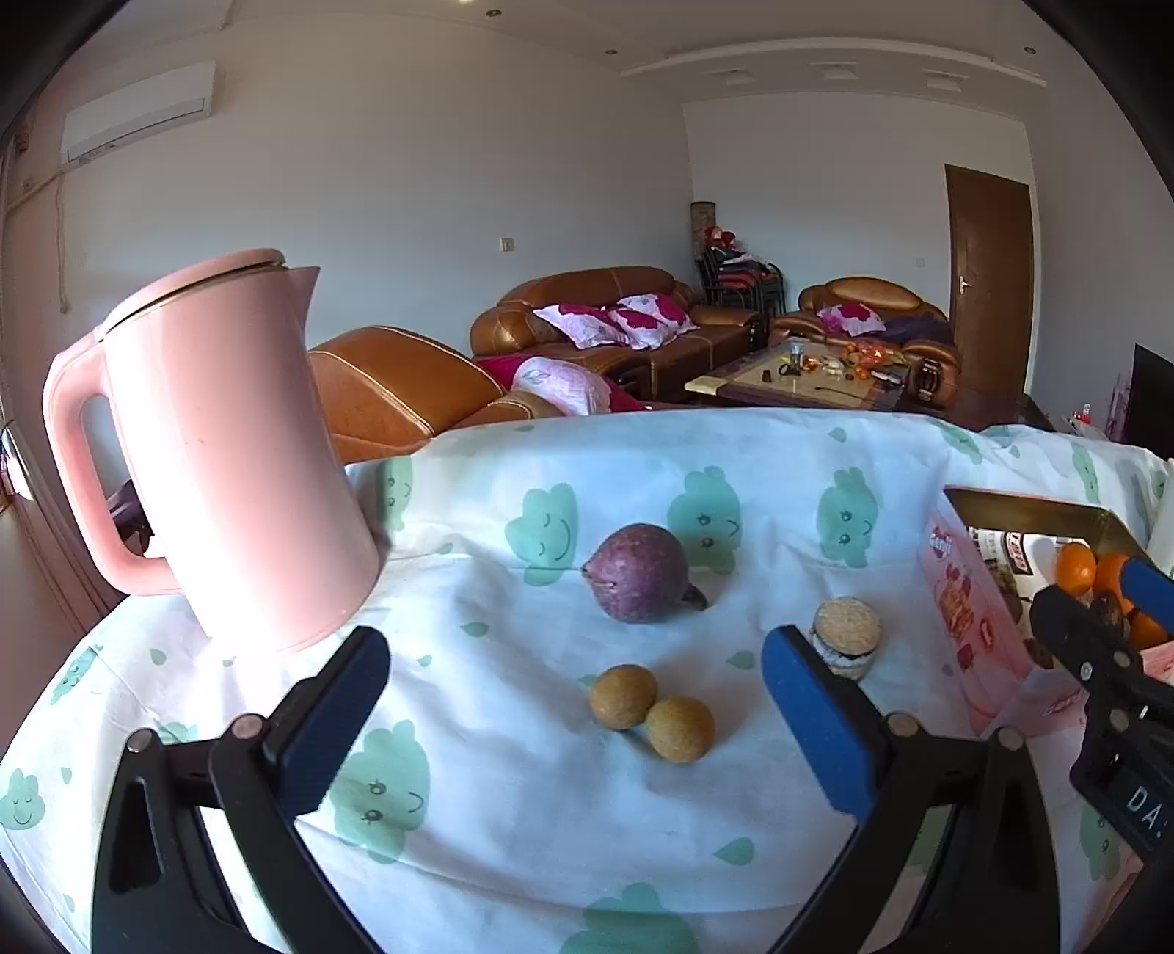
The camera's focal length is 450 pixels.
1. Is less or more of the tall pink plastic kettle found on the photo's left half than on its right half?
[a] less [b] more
[b] more
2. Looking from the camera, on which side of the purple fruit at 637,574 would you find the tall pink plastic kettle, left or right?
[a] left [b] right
[a] left
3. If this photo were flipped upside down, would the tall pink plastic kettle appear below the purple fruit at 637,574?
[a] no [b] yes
[b] yes
